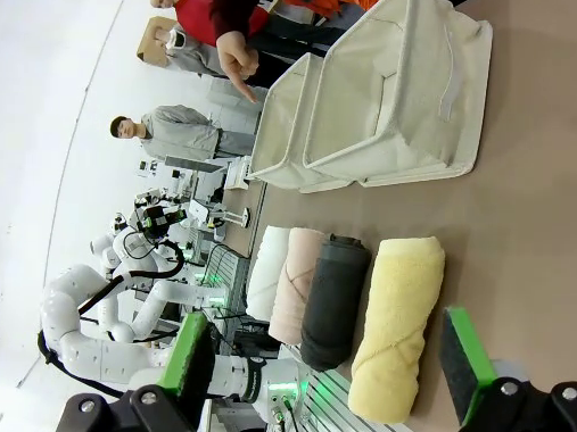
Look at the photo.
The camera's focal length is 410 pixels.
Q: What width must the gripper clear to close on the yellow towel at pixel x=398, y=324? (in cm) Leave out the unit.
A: 7
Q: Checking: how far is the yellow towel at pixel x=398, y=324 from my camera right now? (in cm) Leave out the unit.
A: 44
